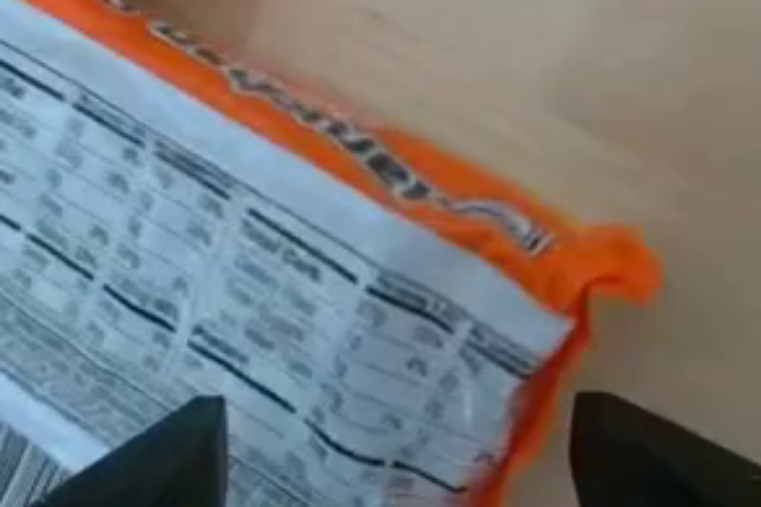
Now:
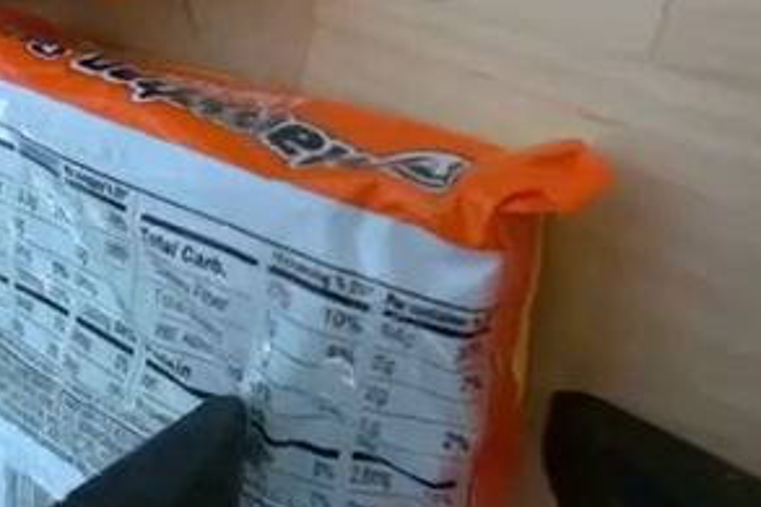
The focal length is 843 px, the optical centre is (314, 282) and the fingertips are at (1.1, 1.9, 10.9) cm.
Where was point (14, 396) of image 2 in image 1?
[7, 346]
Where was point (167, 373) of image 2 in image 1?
[218, 358]
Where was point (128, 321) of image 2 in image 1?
[179, 301]
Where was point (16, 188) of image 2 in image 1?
[55, 140]
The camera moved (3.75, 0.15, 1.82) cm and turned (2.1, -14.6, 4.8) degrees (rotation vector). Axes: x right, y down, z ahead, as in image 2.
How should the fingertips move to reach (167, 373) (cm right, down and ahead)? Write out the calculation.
Match in image 1: (218, 358)
Lens distortion: small
Corrected for the turn = (218, 358) rotated by (-2.1, 14.6, -4.8) degrees = (442, 389)
Disparity in x = 442 − 167 = 275 px
Pixels from centre = 442 − 314 = 128 px
Depth = (focal length × move right − pixels from centre × move ahead) / disparity = (843 × 3.75 − 128 × 1.82) / 275 = (3161.25 − 232.96) / 275 = 2928.29 / 275 = 10.6 cm
Right of the camera = (x − centre x) × depth / focal length = (167 − 314) × 10.6 / 843 = -1.8 cm
Down from the camera = (y − centre y) × depth / focal length = (373 − 282) × 10.6 / 843 = 1.1 cm
Offset = (right, down, depth) − fingertips = (-1.8, 1.1, 10.6) − (1.1, 1.9, 10.9) = (-2.9, -0.8, -0.3) cm
Would the fingertips close on that exact spot? maybe
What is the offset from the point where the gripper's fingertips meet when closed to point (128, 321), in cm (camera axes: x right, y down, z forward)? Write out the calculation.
Match in image 1: (179, 301)
Lens distortion: small
Corrected for the turn = (179, 301) rotated by (-2.1, 14.6, -4.8) degrees = (398, 334)
Disparity in x = 398 − 128 = 270 px
Pixels from centre = 398 − 314 = 84 px
Depth = (focal length × move right − pixels from centre × move ahead) / disparity = (843 × 3.75 − 84 × 1.82) / 270 = (3161.25 − 152.88) / 270 = 3008.37 / 270 = 11.1 cm
Right of the camera = (x − centre x) × depth / focal length = (128 − 314) × 11.1 / 843 = -2.4 cm
Down from the camera = (y − centre y) × depth / focal length = (321 − 282) × 11.1 / 843 = 0.5 cm
Offset = (right, down, depth) − fingertips = (-2.4, 0.5, 11.1) − (1.1, 1.9, 10.9) = (-3.5, -1.4, 0.2) cm
Would the fingertips close on that exact spot? maybe
